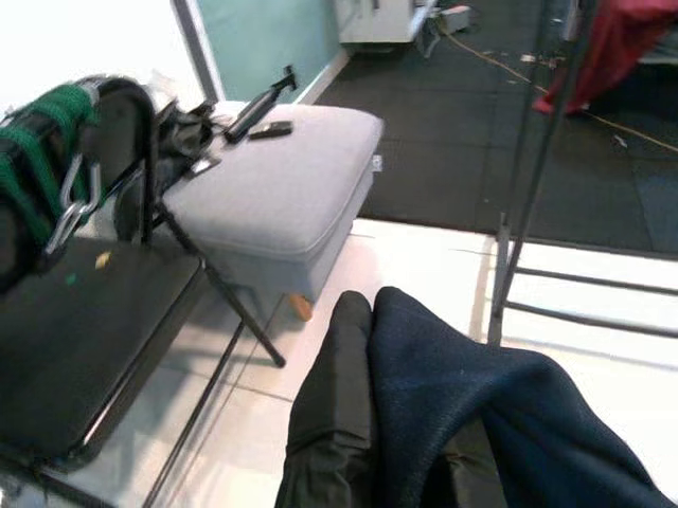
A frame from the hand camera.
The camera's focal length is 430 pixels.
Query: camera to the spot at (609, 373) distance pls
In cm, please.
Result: It's about 88.8 cm away.
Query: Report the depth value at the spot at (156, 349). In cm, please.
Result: Somewhere near 64.0 cm.
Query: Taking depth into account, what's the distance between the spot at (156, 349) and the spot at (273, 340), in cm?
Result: roughly 42.4 cm
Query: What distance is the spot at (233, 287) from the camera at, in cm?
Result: 116.6 cm.
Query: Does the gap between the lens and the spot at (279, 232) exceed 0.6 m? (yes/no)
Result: yes
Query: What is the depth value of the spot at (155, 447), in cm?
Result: 89.0 cm, roughly.
